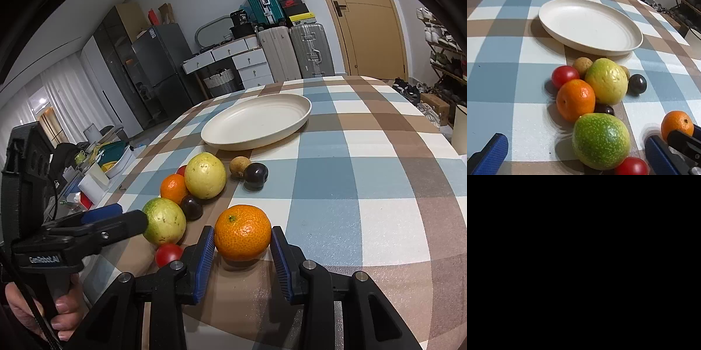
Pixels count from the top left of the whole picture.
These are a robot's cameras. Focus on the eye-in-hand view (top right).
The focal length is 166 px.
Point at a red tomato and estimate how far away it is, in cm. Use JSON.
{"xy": [630, 172], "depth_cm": 12.2}
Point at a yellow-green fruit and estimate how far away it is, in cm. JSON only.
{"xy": [606, 80], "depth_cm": 16.3}
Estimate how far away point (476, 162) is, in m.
0.070
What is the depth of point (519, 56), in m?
0.221
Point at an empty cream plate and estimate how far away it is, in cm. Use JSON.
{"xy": [589, 27], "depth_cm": 30.4}
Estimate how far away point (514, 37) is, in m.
0.247
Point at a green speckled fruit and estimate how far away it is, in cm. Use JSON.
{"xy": [601, 141], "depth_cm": 11.6}
